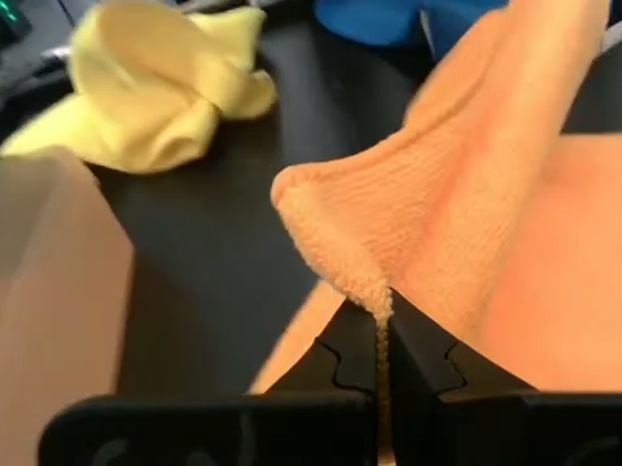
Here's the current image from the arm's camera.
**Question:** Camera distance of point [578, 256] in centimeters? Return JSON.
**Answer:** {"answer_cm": 16.5}

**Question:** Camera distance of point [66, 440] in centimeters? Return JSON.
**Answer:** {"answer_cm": 3.7}

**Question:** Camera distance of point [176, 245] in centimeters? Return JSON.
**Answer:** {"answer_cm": 25.3}

